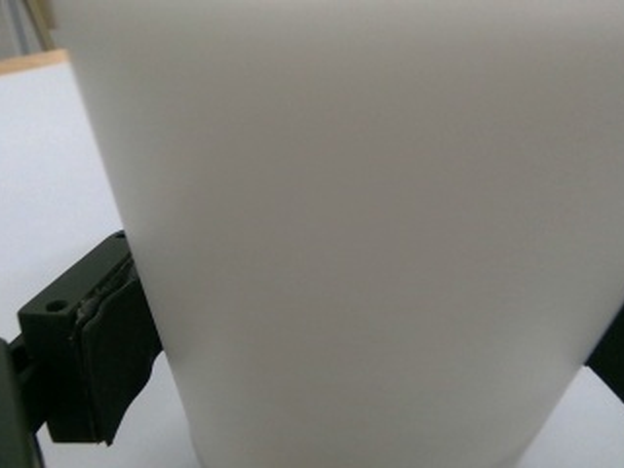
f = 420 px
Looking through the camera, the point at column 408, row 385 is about 60 millimeters away.
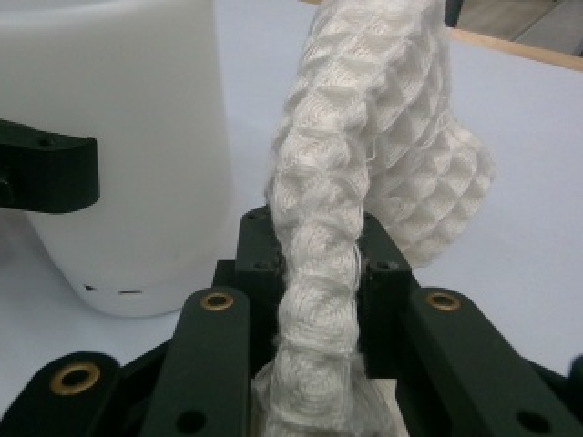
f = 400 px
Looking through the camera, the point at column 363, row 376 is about 82 millimeters away.
